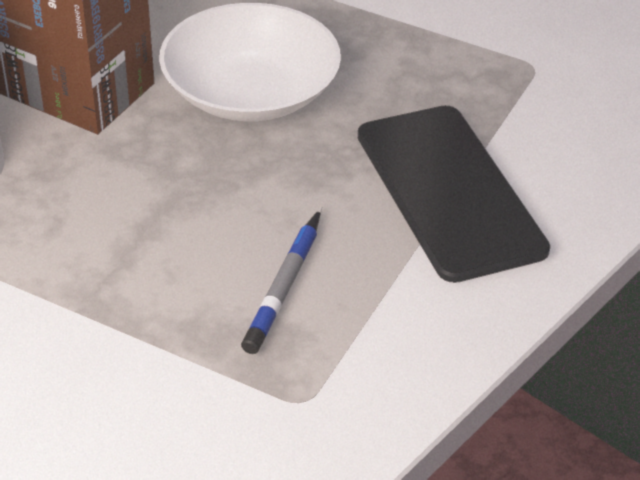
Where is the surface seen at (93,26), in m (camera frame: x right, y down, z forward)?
(-0.141, -0.133, 0.878)

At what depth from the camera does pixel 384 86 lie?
976mm

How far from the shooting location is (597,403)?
1.917 m

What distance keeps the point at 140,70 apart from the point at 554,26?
308 millimetres

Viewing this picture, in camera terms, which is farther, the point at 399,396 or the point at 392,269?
the point at 392,269

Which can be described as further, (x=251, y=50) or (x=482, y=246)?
(x=251, y=50)

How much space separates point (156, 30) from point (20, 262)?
0.246 metres

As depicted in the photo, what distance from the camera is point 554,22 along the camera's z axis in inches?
40.79

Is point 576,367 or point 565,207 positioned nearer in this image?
point 565,207

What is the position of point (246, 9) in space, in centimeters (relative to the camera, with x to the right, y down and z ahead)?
(-5.2, -16.2, 98.9)

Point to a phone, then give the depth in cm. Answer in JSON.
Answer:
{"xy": [452, 194], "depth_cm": 88.5}

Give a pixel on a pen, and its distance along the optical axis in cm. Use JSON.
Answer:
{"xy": [281, 286], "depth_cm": 82.1}

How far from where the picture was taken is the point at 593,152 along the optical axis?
0.931m

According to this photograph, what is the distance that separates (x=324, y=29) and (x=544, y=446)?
1.108m

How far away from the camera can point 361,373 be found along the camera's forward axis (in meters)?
0.789

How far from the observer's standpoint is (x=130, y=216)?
876mm

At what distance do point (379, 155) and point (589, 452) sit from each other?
1.133 metres

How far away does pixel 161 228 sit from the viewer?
86.9 centimetres

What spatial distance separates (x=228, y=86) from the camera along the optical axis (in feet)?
3.168
